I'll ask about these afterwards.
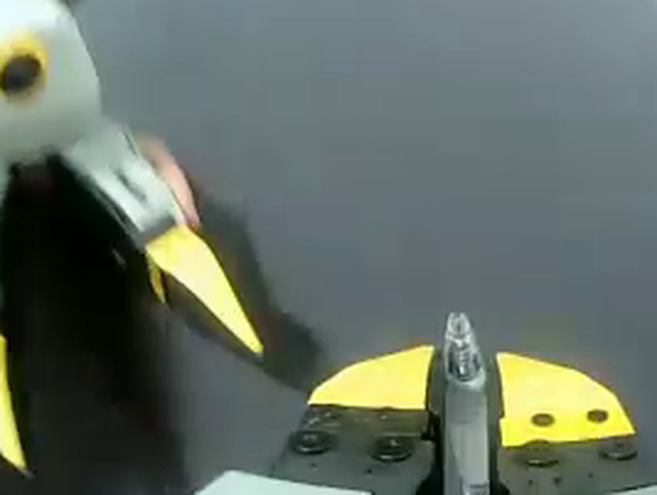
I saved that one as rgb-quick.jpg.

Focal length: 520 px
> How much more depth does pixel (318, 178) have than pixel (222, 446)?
96 mm
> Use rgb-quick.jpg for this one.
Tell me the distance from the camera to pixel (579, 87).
384 mm
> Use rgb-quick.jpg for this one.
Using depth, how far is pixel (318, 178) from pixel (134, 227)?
132 mm
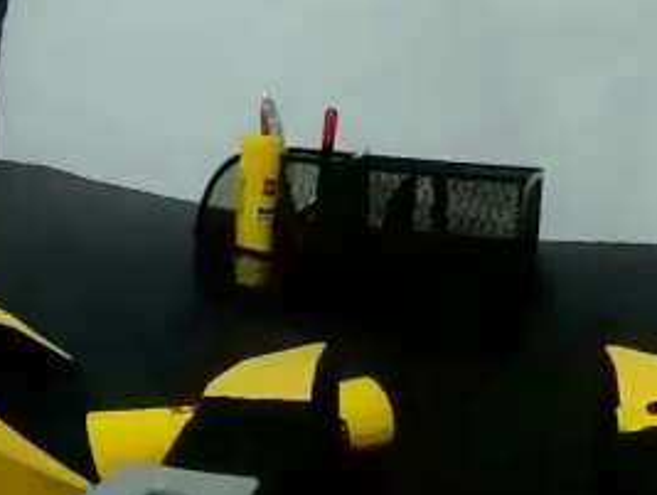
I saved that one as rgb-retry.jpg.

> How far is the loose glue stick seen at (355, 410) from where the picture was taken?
191 mm
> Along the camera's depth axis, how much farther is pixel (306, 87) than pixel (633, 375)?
546 mm
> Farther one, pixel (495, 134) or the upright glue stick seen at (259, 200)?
pixel (495, 134)
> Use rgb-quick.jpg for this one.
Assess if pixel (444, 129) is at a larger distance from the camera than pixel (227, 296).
yes
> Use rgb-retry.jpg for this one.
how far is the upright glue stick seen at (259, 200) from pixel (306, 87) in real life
303 mm
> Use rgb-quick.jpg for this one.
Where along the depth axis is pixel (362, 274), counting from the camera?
278 mm
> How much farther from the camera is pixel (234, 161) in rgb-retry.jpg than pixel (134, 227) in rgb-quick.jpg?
174 mm
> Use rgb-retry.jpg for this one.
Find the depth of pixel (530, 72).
528 mm
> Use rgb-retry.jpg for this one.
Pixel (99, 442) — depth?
155 mm
